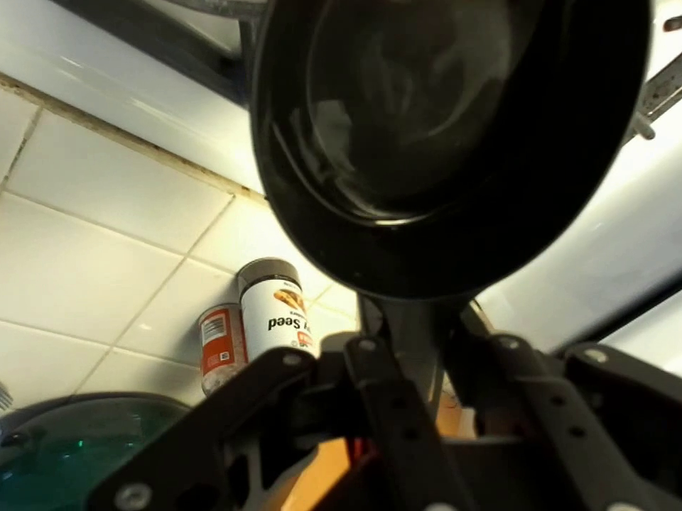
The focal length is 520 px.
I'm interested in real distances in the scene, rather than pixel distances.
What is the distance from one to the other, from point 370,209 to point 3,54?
193mm

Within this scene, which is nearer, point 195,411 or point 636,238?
point 195,411

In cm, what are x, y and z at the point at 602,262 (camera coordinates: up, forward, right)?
(-0.6, 43.1, 21.1)

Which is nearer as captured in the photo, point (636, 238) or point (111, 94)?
point (111, 94)

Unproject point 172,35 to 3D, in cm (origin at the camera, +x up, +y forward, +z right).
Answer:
(10.6, 24.6, -8.1)

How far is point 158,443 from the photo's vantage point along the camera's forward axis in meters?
0.092

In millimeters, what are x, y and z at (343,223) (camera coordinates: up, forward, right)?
(10, 159, 1)

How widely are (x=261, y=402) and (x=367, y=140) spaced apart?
89 mm

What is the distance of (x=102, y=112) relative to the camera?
0.867 feet

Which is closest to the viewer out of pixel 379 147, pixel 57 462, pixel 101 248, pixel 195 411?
pixel 195 411

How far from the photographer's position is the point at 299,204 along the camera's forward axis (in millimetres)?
142

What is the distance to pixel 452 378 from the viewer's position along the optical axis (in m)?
0.151

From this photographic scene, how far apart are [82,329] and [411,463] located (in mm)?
357

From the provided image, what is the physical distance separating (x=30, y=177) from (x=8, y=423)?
261 mm

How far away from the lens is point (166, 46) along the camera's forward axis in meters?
0.249

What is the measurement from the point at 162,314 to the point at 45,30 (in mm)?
211

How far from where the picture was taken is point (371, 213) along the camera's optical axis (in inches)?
6.54

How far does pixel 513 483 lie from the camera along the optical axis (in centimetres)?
8.7

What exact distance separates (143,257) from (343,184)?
22.2 cm

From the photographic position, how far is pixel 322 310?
42.6 cm

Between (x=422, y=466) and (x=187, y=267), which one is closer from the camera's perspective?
(x=422, y=466)

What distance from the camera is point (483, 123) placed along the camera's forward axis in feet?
0.537

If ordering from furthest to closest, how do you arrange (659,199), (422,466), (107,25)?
(659,199)
(107,25)
(422,466)
